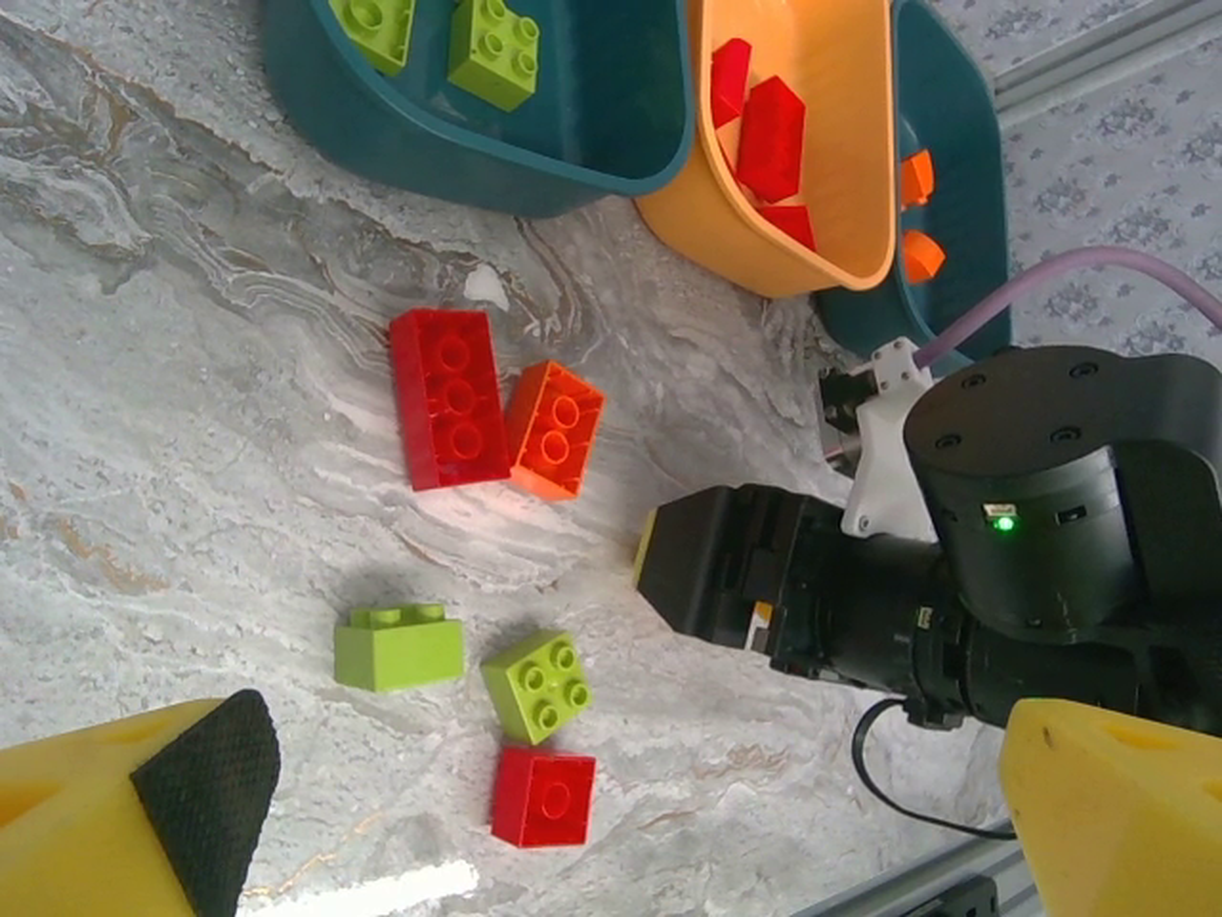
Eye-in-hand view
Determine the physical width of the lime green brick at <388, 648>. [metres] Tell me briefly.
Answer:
Roughly 0.025m.
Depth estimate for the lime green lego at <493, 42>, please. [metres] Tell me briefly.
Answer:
About 0.300m from the camera.
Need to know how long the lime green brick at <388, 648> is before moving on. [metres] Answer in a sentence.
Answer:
That's around 0.042m.
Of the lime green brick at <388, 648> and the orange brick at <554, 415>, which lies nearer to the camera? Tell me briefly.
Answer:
The lime green brick, by the look of it.
